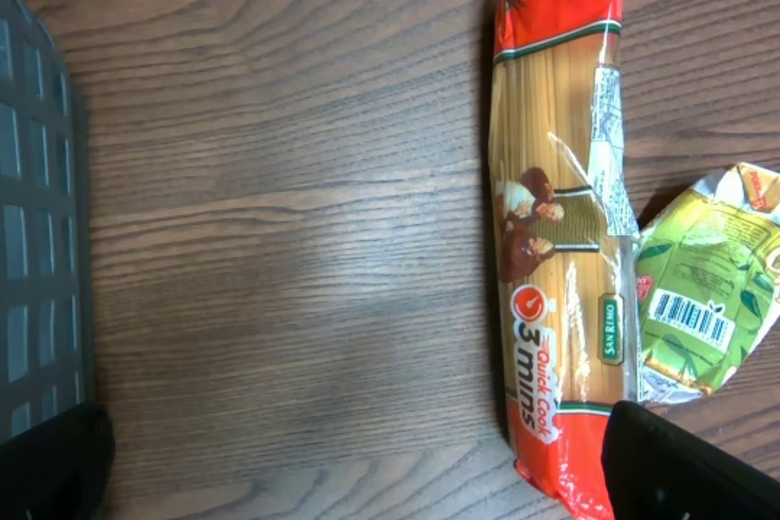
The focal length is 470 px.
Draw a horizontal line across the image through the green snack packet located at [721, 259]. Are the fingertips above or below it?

below

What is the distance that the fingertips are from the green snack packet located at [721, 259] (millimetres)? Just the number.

237

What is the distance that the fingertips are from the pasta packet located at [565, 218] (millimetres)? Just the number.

173

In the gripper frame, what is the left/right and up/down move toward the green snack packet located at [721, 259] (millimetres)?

188 to the right; 30 down

